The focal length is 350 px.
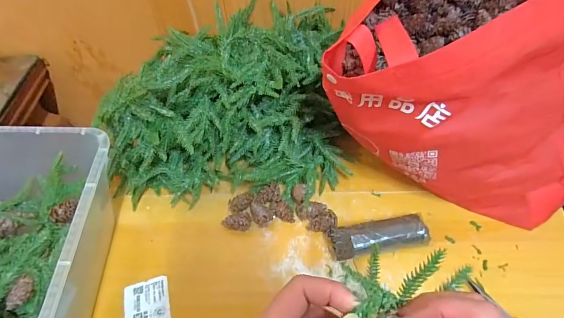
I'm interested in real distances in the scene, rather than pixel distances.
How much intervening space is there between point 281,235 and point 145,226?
179 millimetres

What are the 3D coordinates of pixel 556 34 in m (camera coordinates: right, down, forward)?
(0.243, -0.110, 0.307)

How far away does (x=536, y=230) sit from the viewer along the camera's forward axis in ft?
1.361

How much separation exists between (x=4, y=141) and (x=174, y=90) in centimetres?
34.9

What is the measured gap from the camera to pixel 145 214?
464 mm

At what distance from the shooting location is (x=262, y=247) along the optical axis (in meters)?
0.421

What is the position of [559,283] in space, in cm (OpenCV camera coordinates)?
(30.3, 13.5, 37.9)

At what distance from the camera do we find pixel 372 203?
1.470ft

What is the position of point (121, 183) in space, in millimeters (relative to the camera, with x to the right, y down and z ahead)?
(-223, 34, 484)

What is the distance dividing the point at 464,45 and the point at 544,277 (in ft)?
0.939

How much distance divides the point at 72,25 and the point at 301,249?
0.590 m

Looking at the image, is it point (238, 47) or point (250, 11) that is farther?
point (250, 11)

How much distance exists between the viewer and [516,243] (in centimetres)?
40.9

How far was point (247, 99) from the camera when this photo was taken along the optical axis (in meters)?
0.422

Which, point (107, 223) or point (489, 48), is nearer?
point (489, 48)

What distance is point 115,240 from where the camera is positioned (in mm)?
437

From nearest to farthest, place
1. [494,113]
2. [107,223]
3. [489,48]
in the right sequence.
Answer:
1. [489,48]
2. [494,113]
3. [107,223]

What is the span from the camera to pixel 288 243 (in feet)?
1.379

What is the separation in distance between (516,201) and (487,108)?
15.0cm

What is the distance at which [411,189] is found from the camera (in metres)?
0.454

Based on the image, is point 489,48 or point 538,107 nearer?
point 489,48

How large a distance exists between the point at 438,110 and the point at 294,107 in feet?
0.598

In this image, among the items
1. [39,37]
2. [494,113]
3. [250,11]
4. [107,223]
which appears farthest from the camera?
[39,37]
